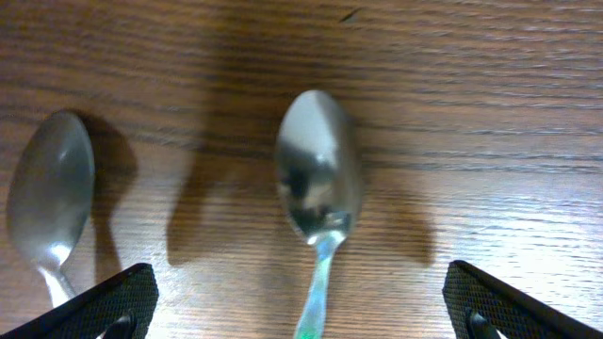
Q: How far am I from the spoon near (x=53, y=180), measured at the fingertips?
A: 8 centimeters.
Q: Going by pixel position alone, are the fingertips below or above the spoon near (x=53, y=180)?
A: Below.
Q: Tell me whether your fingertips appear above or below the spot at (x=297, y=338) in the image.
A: Above.
